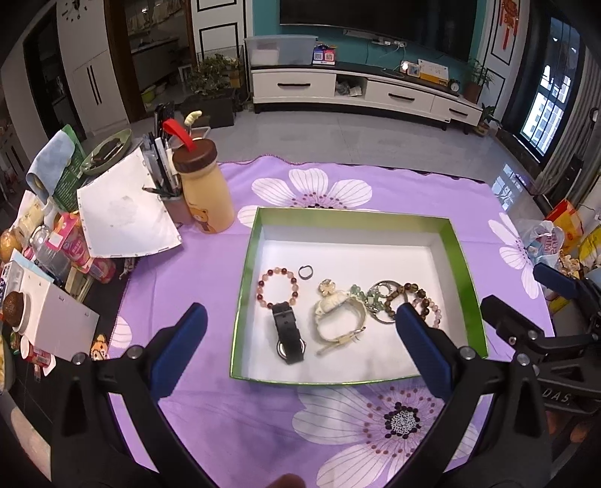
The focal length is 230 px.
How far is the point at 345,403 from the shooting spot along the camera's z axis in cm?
21.5

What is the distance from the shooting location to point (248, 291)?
25.2 cm

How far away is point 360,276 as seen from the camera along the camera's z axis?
31.6 cm

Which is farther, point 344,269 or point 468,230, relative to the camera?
point 468,230

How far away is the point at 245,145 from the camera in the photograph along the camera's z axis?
1.343 meters

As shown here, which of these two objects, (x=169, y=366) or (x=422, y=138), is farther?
(x=422, y=138)

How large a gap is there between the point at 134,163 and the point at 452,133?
236.5 cm

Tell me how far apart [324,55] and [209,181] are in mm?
1644

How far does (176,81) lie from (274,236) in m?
3.749

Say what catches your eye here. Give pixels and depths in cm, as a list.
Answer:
- cloth (225, 405): 20.7 cm

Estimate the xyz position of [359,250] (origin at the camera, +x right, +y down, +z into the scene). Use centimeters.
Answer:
(8.9, 1.8, 34.1)

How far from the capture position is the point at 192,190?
0.951ft

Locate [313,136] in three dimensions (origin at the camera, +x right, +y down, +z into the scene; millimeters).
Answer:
(88, -673, 1417)

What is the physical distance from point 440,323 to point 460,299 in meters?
0.047

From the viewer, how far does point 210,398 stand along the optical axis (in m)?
0.210

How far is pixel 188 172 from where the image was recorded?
0.262 meters

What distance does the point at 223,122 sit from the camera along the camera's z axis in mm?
1469

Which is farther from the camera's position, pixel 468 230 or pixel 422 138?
pixel 422 138
